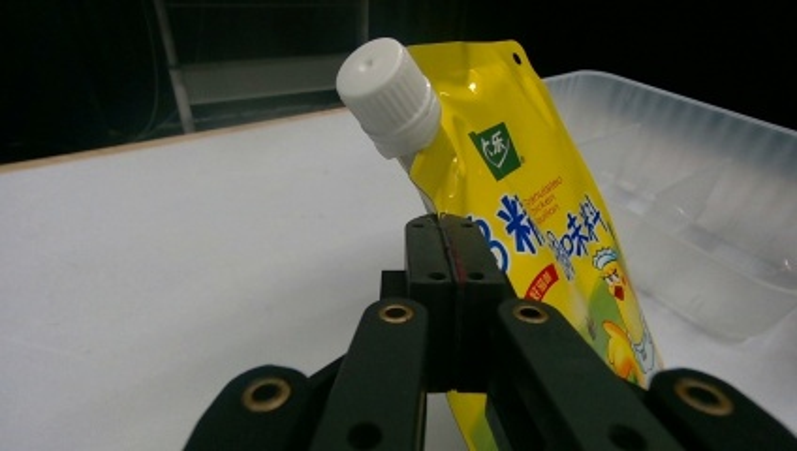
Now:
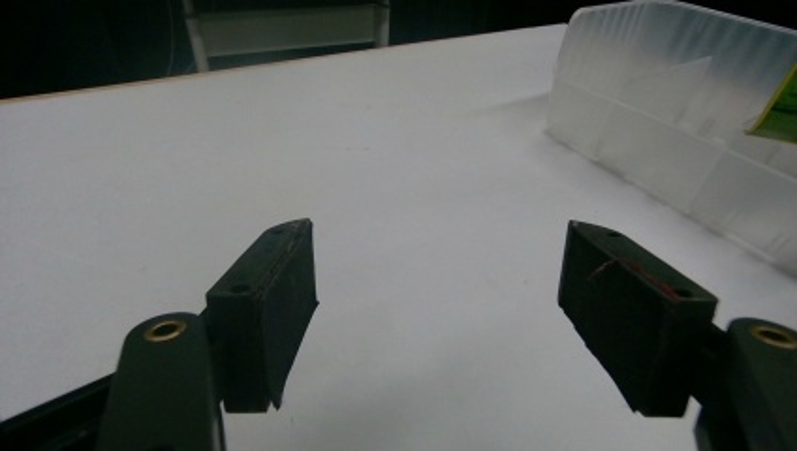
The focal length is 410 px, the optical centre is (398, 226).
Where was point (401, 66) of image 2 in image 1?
[362, 129]
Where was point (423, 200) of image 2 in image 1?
[370, 269]
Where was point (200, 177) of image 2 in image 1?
[156, 252]
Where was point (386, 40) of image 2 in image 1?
hidden
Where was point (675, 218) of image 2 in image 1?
hidden
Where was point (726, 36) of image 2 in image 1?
[650, 106]
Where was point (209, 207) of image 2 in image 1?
[162, 284]
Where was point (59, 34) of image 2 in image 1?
[42, 87]
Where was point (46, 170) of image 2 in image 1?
[3, 249]
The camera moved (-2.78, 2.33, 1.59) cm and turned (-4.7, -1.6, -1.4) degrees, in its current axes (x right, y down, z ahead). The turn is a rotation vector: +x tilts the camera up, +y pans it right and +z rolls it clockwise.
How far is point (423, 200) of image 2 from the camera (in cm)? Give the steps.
In image 1: (370, 269)
Lens distortion: small
Corrected for the turn = (370, 269) rotated by (4.7, 1.6, 1.4) degrees = (381, 235)
Shift in x = 381 - 423 = -42 px
Pixels from centre = 381 - 398 = -17 px
Depth = (focal length * move right - pixels from centre * move ahead) / shift = (410 * (-2.78) - (-17) * 1.59) / (-42) = (-1139.8 - (-27.03)) / (-42) = -1112.77 / (-42) = 26.5 cm
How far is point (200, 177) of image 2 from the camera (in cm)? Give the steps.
In image 1: (156, 252)
Lens distortion: small
Corrected for the turn = (156, 252) rotated by (4.7, 1.6, 1.4) degrees = (171, 213)
Shift in y = 213 - 177 = 36 px
Pixels from centre = 213 - 226 = -13 px
Depth = (focal length * move down - pixels from centre * move ahead) / shift = (410 * 2.33 - (-13) * 1.59) / 36 = (955.3 - (-20.67)) / 36 = 975.97 / 36 = 27.1 cm
